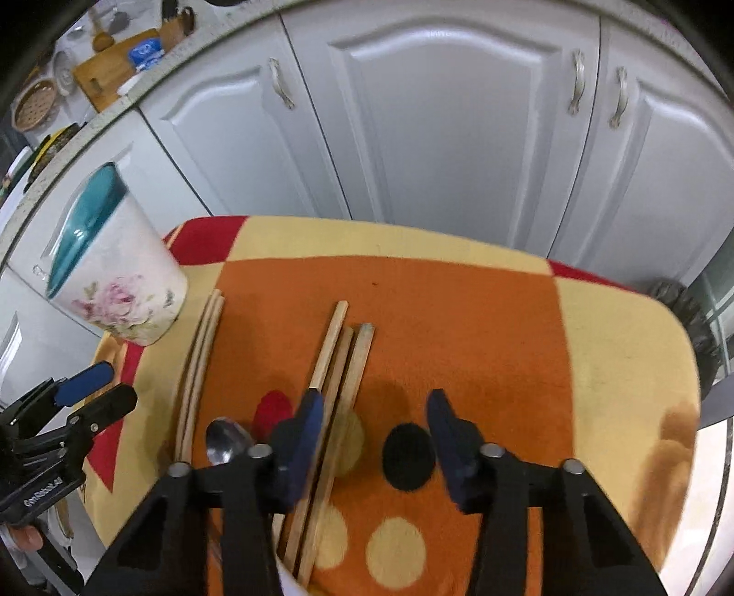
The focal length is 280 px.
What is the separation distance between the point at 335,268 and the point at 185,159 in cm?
66.0

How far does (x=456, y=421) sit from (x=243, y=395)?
13.3 centimetres

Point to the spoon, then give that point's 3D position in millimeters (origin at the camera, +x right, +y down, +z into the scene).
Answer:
(227,442), at (-77, 63, 130)

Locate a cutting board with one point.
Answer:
(114, 64)

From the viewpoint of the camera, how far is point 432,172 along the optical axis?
43.8cm

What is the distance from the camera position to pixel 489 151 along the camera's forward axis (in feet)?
1.18

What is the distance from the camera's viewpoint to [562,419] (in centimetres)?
12.0

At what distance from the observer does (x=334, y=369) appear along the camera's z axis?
15.7 centimetres

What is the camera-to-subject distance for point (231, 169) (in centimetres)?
53.2

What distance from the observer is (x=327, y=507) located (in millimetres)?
125

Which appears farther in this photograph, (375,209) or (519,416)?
(375,209)

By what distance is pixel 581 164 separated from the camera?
300 millimetres

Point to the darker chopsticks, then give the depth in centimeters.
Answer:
[341, 362], 15.9 centimeters

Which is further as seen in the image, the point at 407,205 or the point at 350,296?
the point at 407,205

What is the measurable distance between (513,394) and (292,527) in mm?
138

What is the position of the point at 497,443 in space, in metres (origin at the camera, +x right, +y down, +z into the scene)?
(0.065, 0.059, 0.124)

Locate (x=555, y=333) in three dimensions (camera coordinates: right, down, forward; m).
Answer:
(0.110, 0.005, 0.141)

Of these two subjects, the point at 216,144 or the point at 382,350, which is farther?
the point at 216,144

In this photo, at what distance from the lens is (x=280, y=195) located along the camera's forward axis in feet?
1.93

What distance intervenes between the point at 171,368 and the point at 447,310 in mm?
215
